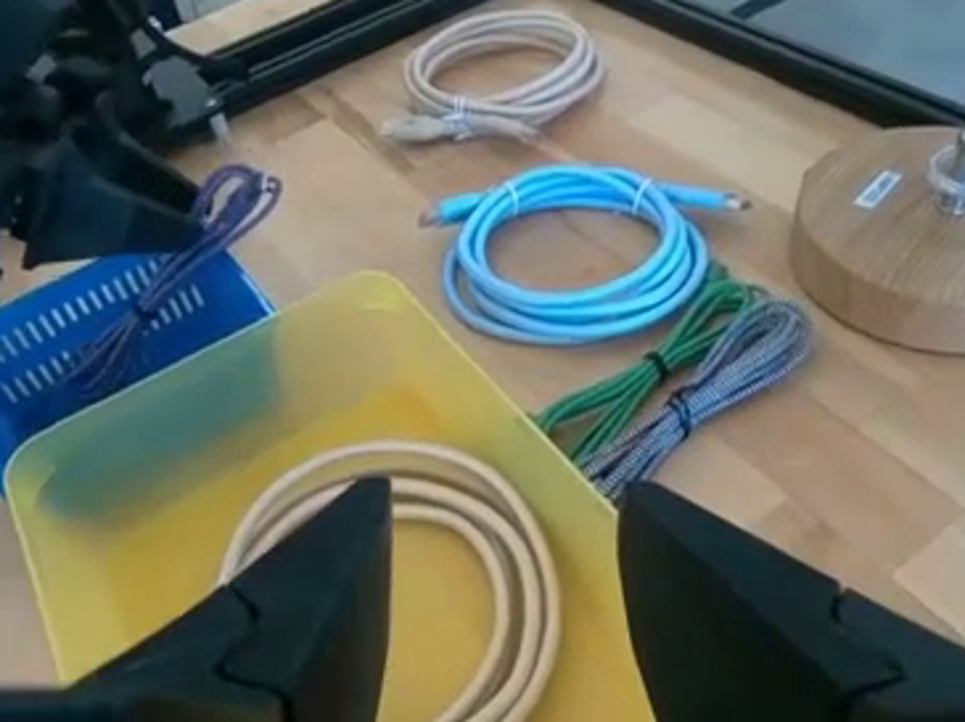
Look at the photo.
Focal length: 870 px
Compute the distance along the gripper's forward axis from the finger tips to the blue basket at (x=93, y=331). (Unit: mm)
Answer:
355 millimeters
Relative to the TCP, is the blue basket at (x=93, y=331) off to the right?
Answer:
No
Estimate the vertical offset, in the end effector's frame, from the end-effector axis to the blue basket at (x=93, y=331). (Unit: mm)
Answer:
Down 90 millimeters
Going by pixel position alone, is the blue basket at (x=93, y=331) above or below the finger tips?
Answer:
Above
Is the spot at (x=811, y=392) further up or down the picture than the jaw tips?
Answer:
Up
